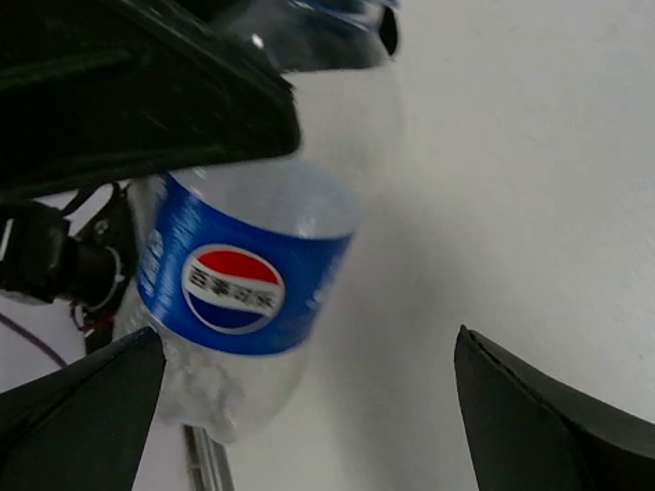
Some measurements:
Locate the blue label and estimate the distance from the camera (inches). (243,285), 5.6 inches
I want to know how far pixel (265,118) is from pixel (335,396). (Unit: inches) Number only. 11.8
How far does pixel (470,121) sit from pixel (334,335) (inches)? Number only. 7.1
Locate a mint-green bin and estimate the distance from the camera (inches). can't see any mint-green bin
